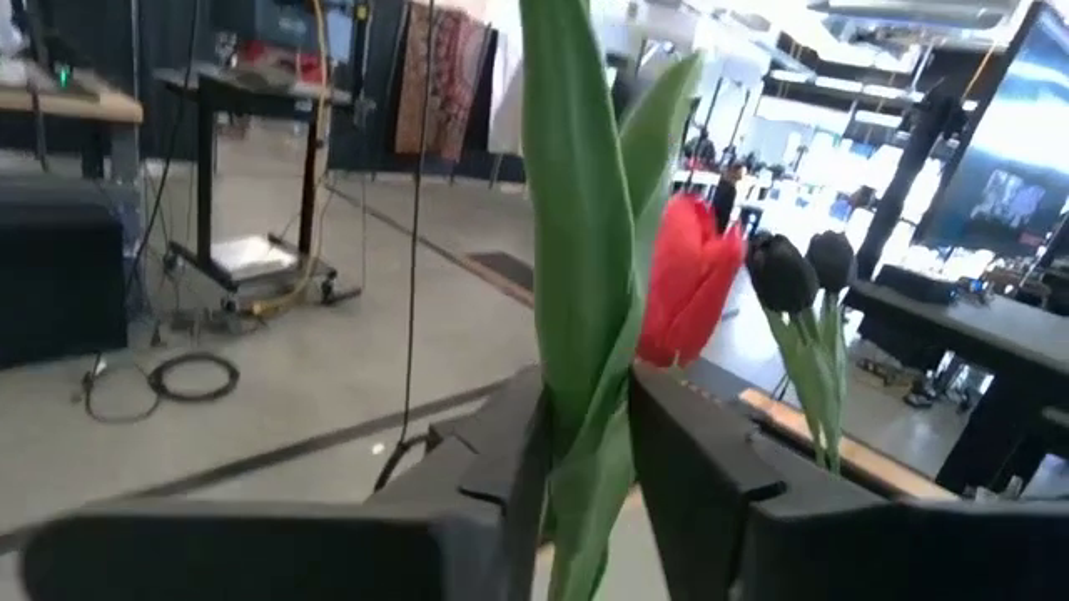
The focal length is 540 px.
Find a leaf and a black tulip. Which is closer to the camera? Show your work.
Leaf: at (585, 227), depth ≈ 8.8 cm
Black tulip: at (777, 266), depth ≈ 29.8 cm
Depths: 8.8 < 29.8
Answer: leaf
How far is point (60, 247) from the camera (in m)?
1.676
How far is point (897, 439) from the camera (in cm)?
272.4
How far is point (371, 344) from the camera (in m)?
2.374
